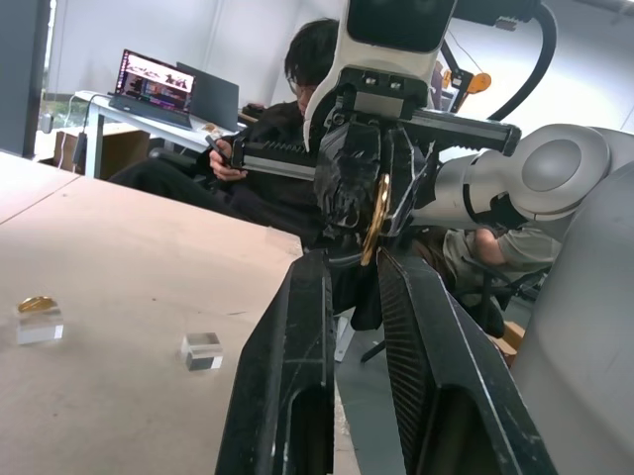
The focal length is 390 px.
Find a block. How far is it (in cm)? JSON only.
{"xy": [201, 350], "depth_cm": 33.8}
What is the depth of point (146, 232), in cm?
53.7
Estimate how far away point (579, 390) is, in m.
0.19
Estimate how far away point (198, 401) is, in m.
0.30
